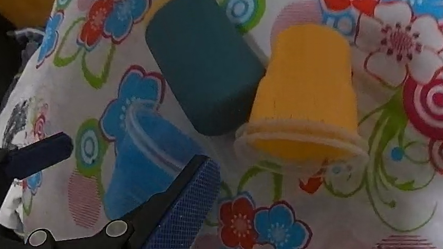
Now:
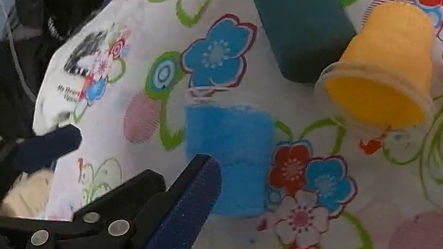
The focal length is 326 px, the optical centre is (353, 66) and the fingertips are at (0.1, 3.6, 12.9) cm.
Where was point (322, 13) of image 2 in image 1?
[221, 51]
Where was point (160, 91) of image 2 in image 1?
[91, 166]
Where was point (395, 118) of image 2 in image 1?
[328, 152]
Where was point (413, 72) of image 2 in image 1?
[332, 112]
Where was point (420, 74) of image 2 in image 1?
[340, 111]
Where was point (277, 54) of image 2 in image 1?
[186, 111]
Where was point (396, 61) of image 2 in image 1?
[311, 99]
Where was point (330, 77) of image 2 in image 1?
[246, 128]
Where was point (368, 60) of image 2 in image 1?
[280, 105]
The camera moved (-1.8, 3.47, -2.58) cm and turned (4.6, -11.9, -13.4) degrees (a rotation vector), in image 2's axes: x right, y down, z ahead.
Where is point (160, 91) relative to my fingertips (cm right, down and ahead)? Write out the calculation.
Match in image 1: (91, 166)
Lens distortion: too large to triangulate
Depth by eye ≈ 29.3 cm
Right of the camera ≈ -20.0 cm
Down from the camera ≈ 2.6 cm
Offset = (right, down, depth) − fingertips = (-20.0, 2.6, 29.3) − (0.1, 3.6, 12.9) = (-20.1, -1.0, 16.4) cm
Between the fingers? no
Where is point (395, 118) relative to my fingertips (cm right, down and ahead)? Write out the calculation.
Match in image 1: (328, 152)
Lens distortion: small
Corrected for the turn = (328, 152) rotated by (-4.6, 11.9, 13.4) degrees = (373, 180)
Shift in y = 180 − 118 = 62 px
Pixels from centre = 180 − 66 = 114 px
Depth = (focal length × move down − pixels from centre × move ahead) ÷ shift = (326 × 3.47 − 114 × (-2.58)) ÷ 62 = (1131.22 − (-294.12)) ÷ 62 = 1425.34 ÷ 62 = 23.0 cm
Right of the camera = (x − centre x) × depth ÷ focal length = (395 − 353) × 23.0 ÷ 326 = 3.0 cm
Down from the camera = (y − centre y) × depth ÷ focal length = (118 − 66) × 23.0 ÷ 326 = 3.7 cm
Offset = (right, down, depth) − fingertips = (3.0, 3.7, 23.0) − (0.1, 3.6, 12.9) = (2.9, 0.1, 10.1) cm
Between the fingers? no
